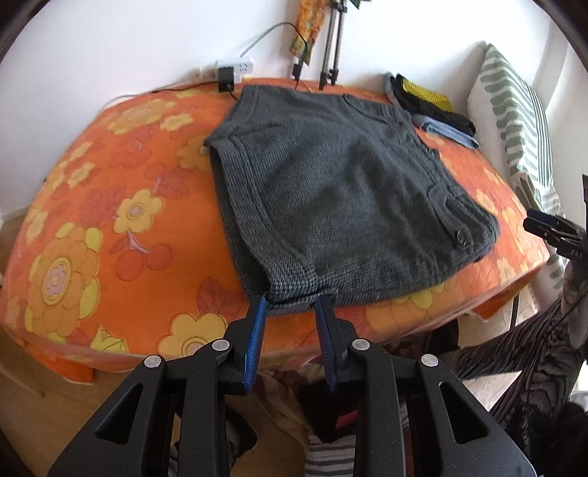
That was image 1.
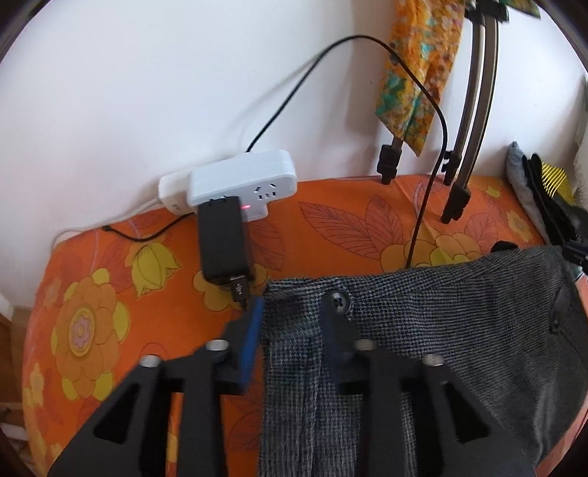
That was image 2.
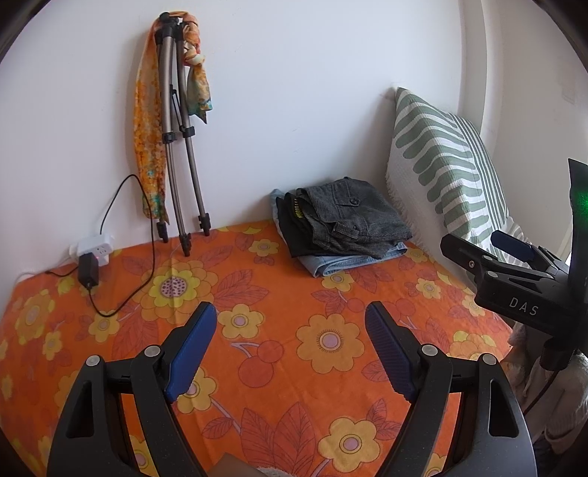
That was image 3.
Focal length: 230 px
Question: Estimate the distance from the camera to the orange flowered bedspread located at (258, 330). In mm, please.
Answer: 318 mm

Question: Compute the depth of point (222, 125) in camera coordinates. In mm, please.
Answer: 431 mm

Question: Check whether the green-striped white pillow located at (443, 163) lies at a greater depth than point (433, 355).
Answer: yes

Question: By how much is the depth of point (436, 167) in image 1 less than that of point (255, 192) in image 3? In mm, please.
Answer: 234 mm

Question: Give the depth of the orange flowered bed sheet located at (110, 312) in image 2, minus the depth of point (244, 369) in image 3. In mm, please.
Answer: -85 mm

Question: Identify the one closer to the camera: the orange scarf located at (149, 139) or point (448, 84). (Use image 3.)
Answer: the orange scarf located at (149, 139)

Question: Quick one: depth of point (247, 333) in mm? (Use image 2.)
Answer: 86 mm

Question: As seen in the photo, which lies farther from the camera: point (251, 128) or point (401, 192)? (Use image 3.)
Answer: point (401, 192)

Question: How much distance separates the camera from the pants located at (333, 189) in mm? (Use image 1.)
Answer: 246 mm

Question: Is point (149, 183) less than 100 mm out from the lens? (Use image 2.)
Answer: no

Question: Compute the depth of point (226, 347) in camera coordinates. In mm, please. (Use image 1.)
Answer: 73 mm

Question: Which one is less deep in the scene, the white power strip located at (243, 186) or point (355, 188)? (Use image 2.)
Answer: the white power strip located at (243, 186)

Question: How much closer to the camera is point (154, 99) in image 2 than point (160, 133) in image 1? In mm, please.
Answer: 154 mm

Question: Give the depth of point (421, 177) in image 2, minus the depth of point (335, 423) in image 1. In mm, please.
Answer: -67 mm

